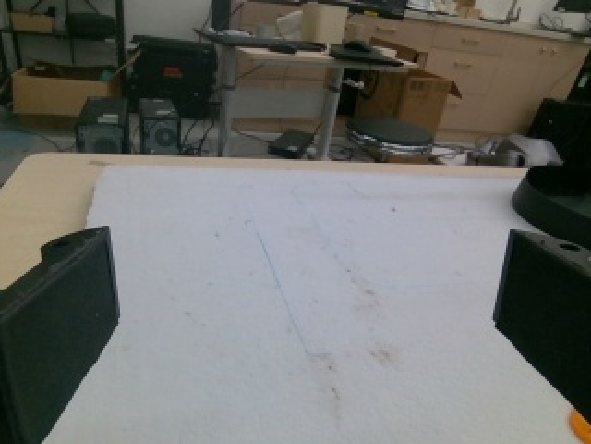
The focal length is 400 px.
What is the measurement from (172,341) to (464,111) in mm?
3266

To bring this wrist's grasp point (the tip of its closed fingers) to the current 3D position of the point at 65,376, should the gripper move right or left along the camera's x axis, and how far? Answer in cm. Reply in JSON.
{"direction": "left", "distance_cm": 4.1}

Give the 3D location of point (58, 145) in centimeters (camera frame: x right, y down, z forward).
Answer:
(-127.6, -41.2, 205.6)

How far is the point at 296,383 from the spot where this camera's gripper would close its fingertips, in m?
0.114

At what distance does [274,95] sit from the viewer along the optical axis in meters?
2.465

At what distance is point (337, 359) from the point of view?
220 mm

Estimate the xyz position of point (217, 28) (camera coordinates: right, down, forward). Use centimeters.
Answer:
(-34.8, -85.0, 173.9)

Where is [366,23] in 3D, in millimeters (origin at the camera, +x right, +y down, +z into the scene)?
(443, -1253, 2559)

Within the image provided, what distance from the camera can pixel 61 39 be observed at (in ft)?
8.481

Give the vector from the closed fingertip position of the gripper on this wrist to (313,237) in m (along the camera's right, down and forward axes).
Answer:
(0.012, 0.005, 0.215)

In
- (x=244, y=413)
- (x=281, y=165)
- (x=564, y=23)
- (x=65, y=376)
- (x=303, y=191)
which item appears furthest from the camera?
(x=564, y=23)

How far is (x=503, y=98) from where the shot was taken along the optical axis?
3.094 m

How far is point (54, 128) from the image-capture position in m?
2.261

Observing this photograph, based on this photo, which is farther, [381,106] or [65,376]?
[381,106]

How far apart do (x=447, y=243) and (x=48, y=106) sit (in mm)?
2463

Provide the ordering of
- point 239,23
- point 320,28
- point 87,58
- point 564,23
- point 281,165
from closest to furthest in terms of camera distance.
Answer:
point 281,165, point 320,28, point 239,23, point 87,58, point 564,23

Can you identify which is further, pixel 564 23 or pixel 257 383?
pixel 564 23

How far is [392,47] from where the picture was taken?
2304 millimetres

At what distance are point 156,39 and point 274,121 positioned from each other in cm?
93.1

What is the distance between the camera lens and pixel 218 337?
219 mm

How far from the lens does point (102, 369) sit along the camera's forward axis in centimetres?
18.9

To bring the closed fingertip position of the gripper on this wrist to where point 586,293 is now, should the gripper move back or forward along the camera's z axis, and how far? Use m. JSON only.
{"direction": "back", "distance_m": 0.039}

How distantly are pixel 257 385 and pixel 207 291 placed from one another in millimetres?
75

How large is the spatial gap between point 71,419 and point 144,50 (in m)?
2.731

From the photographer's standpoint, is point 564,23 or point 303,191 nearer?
point 303,191

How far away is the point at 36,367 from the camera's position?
5.8 cm

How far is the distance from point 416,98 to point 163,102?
1.353 meters
